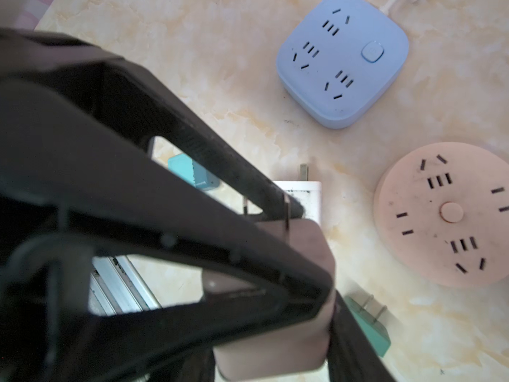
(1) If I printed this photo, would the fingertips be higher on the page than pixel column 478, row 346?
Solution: yes
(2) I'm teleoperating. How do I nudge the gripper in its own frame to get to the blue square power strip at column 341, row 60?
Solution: 6.4 cm right, 7.2 cm up and 17.1 cm forward
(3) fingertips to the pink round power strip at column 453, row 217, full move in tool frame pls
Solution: 13.7 cm right, 2.2 cm down and 8.4 cm forward
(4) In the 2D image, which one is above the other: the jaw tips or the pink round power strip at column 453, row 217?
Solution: the pink round power strip at column 453, row 217
